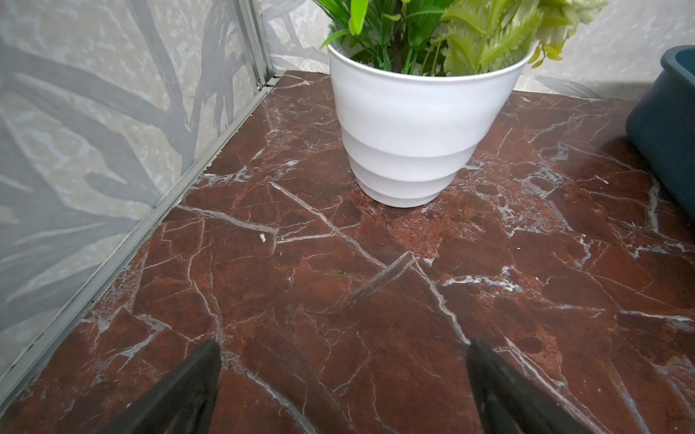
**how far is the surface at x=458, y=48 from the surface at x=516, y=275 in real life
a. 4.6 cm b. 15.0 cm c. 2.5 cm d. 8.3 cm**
b

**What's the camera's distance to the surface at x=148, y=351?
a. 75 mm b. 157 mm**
b

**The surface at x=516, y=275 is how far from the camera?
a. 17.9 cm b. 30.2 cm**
a

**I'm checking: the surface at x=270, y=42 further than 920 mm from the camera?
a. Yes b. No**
b

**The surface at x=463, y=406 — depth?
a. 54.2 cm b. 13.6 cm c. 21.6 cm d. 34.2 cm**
b

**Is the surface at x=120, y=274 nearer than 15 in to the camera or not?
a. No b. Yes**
b

